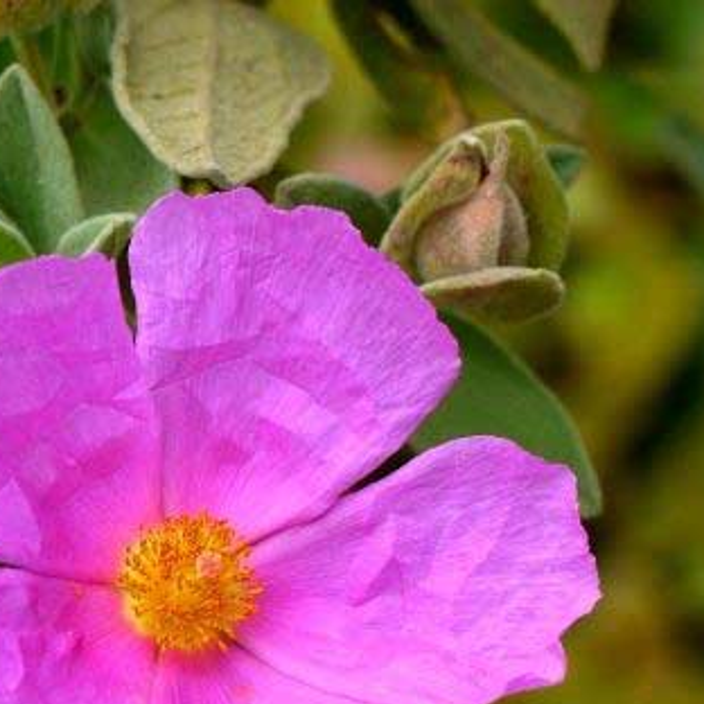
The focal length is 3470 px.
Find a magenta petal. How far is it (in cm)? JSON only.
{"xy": [429, 583], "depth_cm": 24.6}
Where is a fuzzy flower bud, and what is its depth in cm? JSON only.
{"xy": [484, 226], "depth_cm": 24.8}
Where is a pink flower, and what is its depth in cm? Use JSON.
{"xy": [222, 529], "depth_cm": 25.7}
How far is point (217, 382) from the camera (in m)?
0.246
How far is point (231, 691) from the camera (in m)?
0.253
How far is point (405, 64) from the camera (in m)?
0.301
